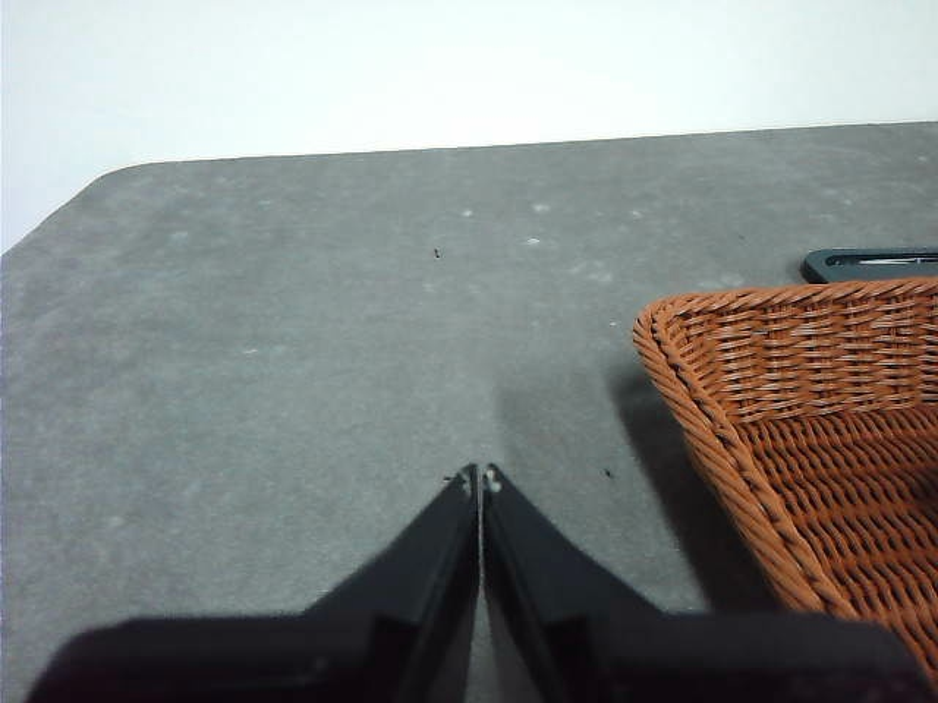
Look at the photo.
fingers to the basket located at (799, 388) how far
0.238 m.
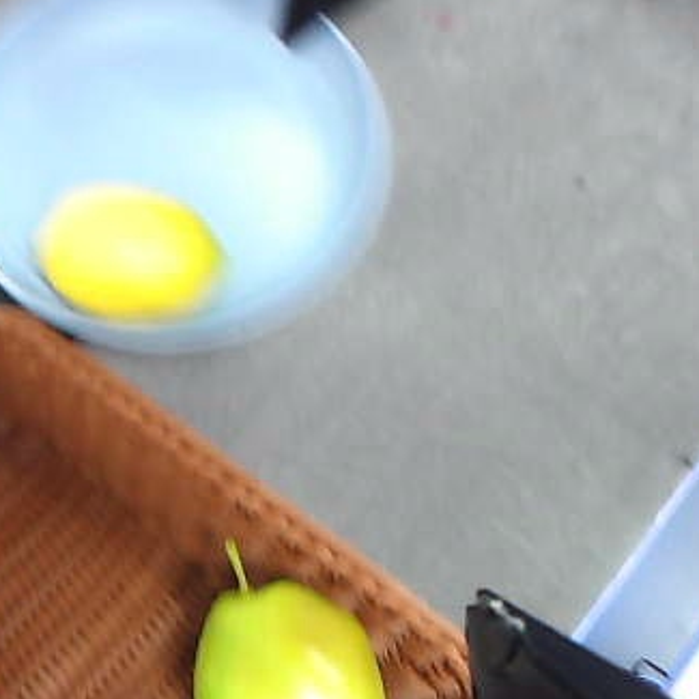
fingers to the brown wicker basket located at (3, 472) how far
0.357 m.
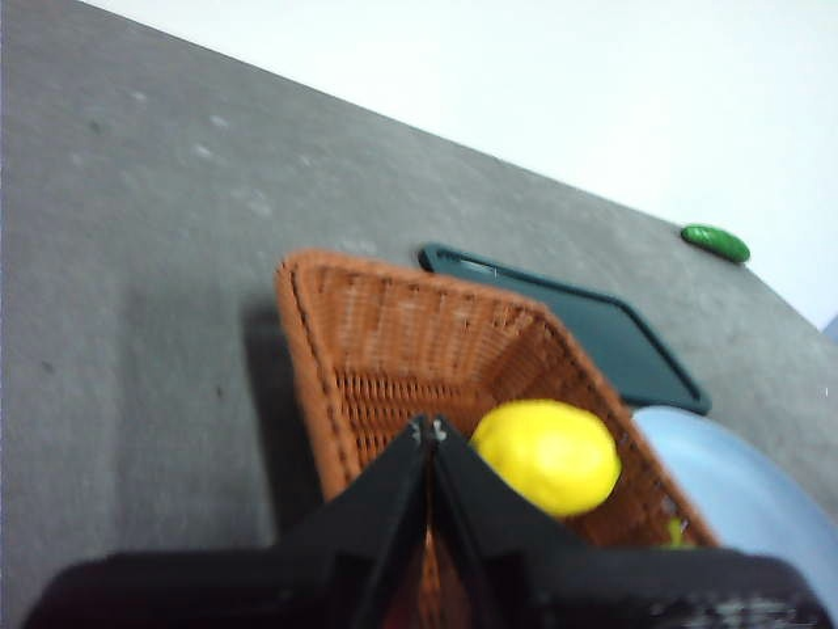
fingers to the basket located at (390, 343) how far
0.217 m.
